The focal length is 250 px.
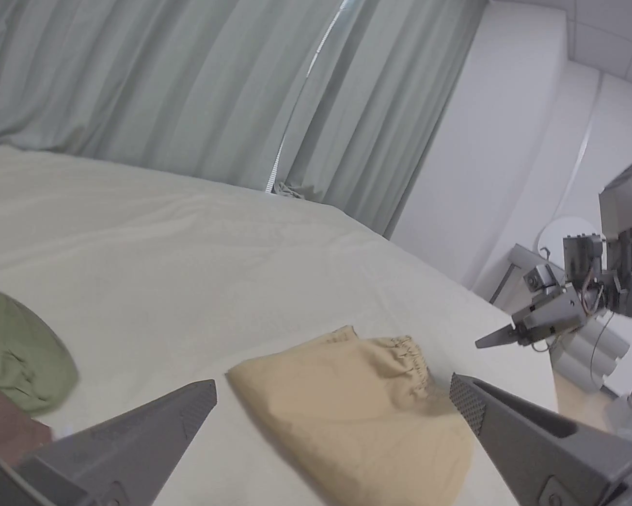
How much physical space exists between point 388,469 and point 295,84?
1410 millimetres

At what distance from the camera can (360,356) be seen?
310 millimetres

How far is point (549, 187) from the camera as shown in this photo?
1802mm

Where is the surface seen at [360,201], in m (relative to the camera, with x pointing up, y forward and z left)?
(0.382, 1.824, -0.326)

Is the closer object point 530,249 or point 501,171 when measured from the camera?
point 501,171

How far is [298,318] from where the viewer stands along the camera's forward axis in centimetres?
39.9

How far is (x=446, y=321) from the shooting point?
605 millimetres

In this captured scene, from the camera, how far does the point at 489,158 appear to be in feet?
5.600

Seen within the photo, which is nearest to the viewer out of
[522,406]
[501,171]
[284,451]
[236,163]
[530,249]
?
[522,406]

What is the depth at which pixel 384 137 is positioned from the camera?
65.66 inches

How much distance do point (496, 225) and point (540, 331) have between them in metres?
2.037

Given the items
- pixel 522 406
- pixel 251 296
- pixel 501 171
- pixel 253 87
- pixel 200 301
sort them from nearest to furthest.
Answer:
pixel 522 406
pixel 200 301
pixel 251 296
pixel 253 87
pixel 501 171

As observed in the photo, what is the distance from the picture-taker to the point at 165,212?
579mm

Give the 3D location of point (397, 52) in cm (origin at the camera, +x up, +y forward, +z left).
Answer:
(131.0, 132.0, -51.2)

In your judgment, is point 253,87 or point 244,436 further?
point 253,87

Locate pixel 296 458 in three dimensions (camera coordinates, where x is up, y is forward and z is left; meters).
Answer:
(-0.193, 0.195, 0.021)

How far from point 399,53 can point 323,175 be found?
0.979m

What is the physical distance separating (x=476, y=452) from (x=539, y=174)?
8.999 feet

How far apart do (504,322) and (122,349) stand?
1.115 m

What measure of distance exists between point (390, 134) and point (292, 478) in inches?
74.48

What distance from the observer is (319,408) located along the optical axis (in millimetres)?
234

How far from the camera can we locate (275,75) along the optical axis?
1038mm

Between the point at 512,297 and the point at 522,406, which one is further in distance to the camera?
the point at 512,297
